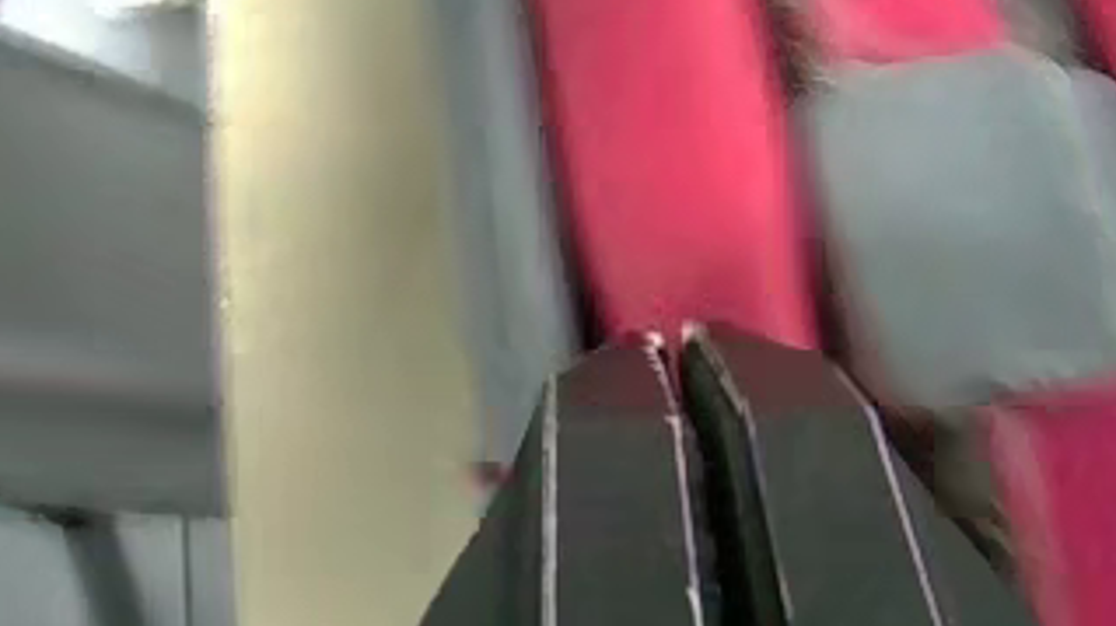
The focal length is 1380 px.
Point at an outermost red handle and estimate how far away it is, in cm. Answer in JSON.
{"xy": [627, 15], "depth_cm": 12.0}
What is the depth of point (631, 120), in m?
0.115
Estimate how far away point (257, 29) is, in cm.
15.6
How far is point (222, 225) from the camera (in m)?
0.146
